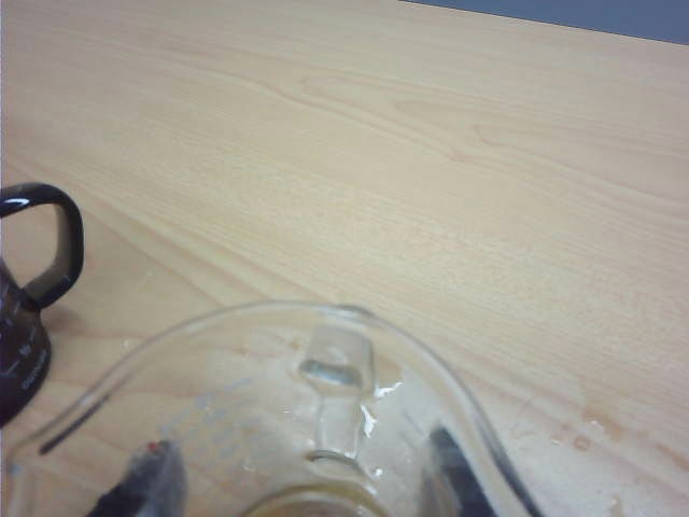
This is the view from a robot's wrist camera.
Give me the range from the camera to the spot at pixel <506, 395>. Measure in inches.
5 in

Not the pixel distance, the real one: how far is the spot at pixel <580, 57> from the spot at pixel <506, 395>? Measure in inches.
11 in

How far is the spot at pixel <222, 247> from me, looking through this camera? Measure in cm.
19 cm

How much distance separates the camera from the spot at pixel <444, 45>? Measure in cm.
36 cm

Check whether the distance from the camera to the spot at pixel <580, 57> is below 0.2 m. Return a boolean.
false

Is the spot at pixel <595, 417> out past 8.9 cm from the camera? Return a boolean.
true

